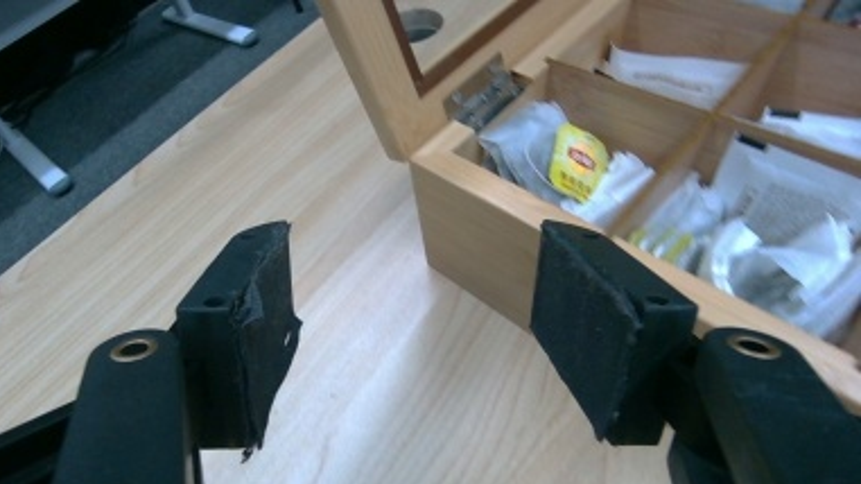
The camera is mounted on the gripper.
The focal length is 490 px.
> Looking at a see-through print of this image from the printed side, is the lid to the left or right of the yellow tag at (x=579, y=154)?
Left.
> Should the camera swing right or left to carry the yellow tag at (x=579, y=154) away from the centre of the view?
Left.
